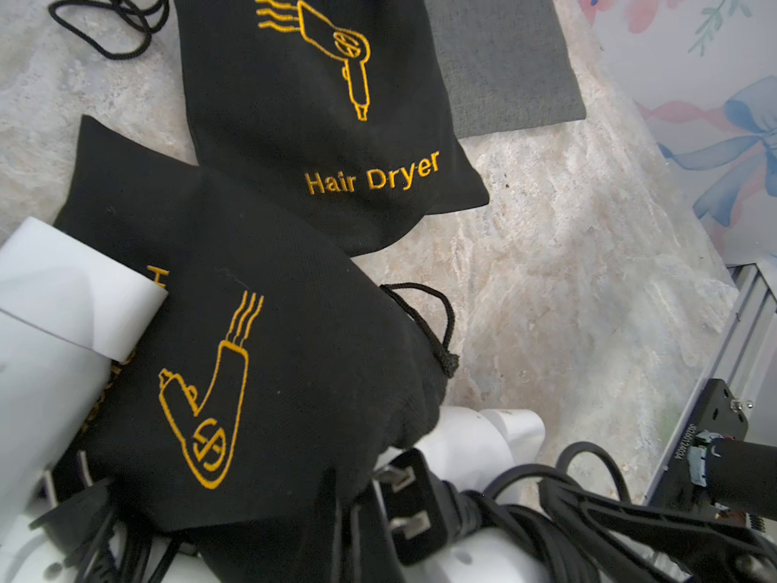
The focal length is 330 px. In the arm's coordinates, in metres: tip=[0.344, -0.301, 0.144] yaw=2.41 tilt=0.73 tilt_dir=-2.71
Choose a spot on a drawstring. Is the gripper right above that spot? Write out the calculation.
Drawstring: at (136, 25)
Where the gripper would land: (281, 416)
Error right in the picture ≈ -0.104 m
Error up in the picture ≈ 0.237 m
Picture right, in the arm's axes = (cos(yaw), sin(yaw)) = (cos(2.41), sin(2.41)) = (-0.744, 0.668)
Picture up, in the arm's axes = (-sin(yaw), cos(yaw)) = (-0.668, -0.744)
Move = error right * picture right + error up * picture up = -0.104 * (-0.744, 0.668) + 0.237 * (-0.668, -0.744) = (-0.081, -0.246) m
Target = tip + move = (0.344, -0.301) + (-0.081, -0.246) = (0.263, -0.547) m
Length of the move = sqrt((-0.081)^2 + (-0.246)^2) = 0.259 m
Lined up (within 0.02 m)? 0.259 >= 0.02, so no
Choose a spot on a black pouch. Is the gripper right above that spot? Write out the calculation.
Black pouch: at (243, 351)
Where the gripper would land: (281, 416)
Error right in the picture ≈ -0.029 m
Error up in the picture ≈ 0.037 m
Picture right, in the arm's axes = (cos(yaw), sin(yaw)) = (cos(2.41), sin(2.41)) = (-0.744, 0.668)
Picture up, in the arm's axes = (-sin(yaw), cos(yaw)) = (-0.668, -0.744)
Move = error right * picture right + error up * picture up = -0.029 * (-0.744, 0.668) + 0.037 * (-0.668, -0.744) = (-0.003, -0.047) m
Target = tip + move = (0.344, -0.301) + (-0.003, -0.047) = (0.341, -0.348) m
Length of the move = sqrt((-0.003)^2 + (-0.047)^2) = 0.047 m
Lined up (within 0.02 m)? 0.047 >= 0.02, so no
